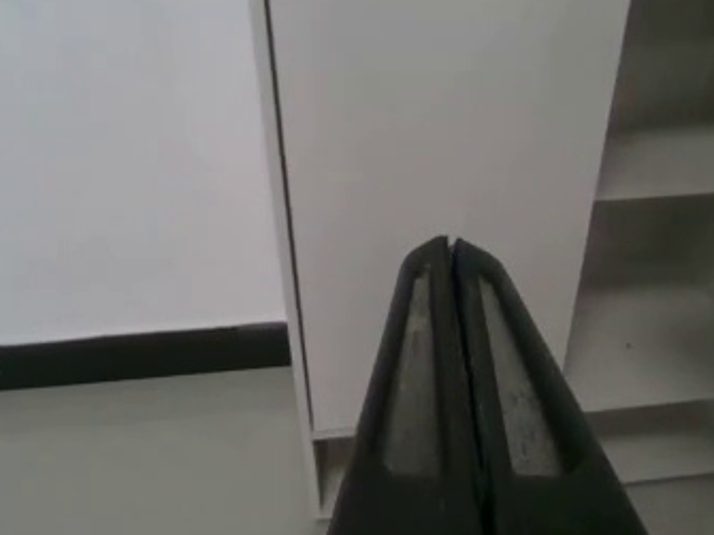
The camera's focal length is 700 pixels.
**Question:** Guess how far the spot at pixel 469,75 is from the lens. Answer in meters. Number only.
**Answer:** 0.379

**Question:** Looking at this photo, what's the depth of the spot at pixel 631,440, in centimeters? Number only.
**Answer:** 63.2

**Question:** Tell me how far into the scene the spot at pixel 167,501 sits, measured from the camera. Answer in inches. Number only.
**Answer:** 23.8

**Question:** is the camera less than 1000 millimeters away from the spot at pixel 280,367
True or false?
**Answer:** true

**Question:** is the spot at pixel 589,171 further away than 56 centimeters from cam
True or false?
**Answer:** false

